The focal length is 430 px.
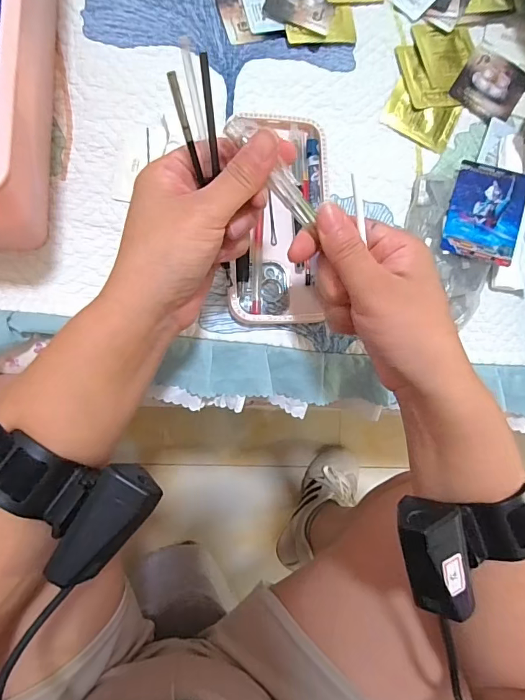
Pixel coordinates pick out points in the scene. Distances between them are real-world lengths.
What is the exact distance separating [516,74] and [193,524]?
77.7 centimetres

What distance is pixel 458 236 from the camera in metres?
0.36

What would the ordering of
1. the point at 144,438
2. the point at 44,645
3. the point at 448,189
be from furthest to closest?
the point at 144,438
the point at 448,189
the point at 44,645

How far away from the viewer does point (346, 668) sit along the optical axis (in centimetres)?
35.9

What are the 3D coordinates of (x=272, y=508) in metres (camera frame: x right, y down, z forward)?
(0.018, 0.299, 0.808)

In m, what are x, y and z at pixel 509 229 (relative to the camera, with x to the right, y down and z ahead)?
(0.205, -0.100, 0.365)

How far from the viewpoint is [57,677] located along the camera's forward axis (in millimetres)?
319

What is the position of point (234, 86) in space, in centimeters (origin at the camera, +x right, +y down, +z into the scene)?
(-2.3, -22.0, 36.5)

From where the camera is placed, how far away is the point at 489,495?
25.1 centimetres

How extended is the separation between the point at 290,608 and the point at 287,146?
0.41 meters

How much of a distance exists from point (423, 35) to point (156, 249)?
0.36 m

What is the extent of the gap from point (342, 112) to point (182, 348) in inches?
9.88

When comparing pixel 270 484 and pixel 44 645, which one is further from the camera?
pixel 270 484

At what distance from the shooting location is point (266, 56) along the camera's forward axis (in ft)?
1.24

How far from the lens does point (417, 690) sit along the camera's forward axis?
328 mm

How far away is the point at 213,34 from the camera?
372 mm

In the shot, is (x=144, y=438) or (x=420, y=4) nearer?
(x=420, y=4)

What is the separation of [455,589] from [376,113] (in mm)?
375

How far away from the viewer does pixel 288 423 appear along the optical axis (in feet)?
2.73

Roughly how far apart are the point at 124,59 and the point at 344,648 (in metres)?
0.52

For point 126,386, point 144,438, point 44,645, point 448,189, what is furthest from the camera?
point 144,438

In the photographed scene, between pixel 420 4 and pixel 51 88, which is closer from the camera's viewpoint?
pixel 51 88

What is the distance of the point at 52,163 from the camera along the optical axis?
0.34 metres
